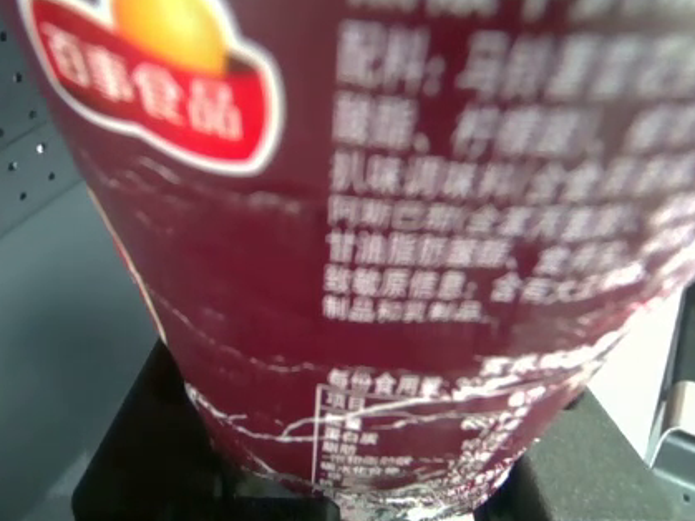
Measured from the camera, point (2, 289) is 33.5 cm away.
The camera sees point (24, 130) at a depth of 32.8 cm.
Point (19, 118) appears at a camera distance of 32.1 cm.
